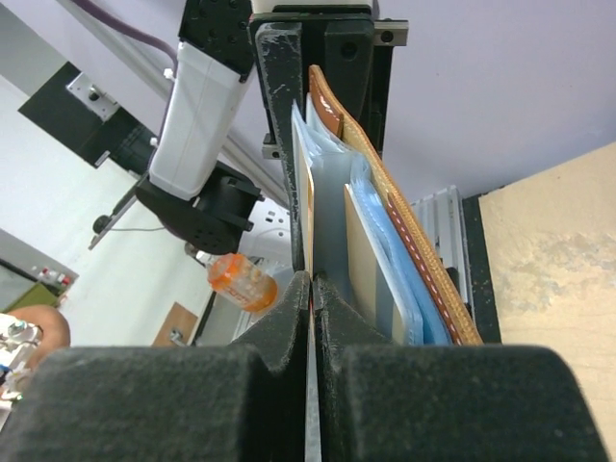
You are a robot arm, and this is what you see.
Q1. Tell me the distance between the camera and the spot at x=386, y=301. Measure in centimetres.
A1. 10.1cm

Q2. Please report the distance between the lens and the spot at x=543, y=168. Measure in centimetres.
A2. 65.5cm

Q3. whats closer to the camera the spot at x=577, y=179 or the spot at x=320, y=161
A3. The spot at x=320, y=161

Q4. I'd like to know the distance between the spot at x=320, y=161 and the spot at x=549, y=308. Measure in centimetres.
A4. 48.2cm

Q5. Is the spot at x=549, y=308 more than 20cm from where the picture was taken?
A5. Yes

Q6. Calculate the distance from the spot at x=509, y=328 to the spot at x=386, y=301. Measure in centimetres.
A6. 47.4cm

